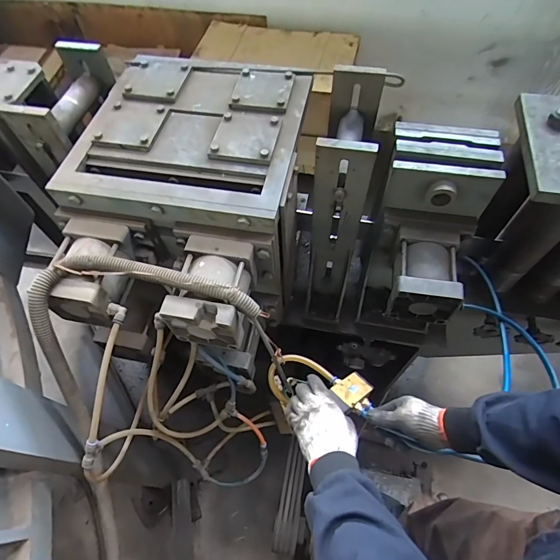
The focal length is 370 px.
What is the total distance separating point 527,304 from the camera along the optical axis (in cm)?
94.1

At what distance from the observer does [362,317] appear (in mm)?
1077

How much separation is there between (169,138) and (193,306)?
1.273ft

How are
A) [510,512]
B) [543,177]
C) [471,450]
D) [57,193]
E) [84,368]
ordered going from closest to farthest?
[471,450]
[510,512]
[543,177]
[57,193]
[84,368]

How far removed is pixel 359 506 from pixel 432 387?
4.172 ft

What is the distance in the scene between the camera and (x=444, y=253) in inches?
30.94

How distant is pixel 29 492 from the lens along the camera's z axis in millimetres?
730

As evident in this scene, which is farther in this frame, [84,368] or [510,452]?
[84,368]

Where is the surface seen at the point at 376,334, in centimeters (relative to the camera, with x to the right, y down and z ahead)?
(28.2, 15.7, 106.8)

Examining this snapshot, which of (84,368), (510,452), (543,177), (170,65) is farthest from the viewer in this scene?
(84,368)

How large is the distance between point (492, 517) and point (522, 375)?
110.1 centimetres

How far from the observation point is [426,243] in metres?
0.79

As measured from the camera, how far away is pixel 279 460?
1.44 m

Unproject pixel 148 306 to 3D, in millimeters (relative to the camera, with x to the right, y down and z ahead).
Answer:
(-339, 68, 943)

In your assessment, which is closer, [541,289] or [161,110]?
[161,110]

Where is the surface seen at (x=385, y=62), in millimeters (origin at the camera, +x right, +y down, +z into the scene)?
(381, -787, 1326)

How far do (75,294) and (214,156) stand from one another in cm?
37.9

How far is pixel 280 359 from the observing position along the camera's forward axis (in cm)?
72.1

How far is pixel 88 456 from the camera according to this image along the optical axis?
0.69 meters

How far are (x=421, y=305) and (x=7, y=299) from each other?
100.4 cm

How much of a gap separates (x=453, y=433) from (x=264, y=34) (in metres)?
1.46

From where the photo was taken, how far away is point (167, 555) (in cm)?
137.7

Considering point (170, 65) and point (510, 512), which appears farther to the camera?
point (170, 65)
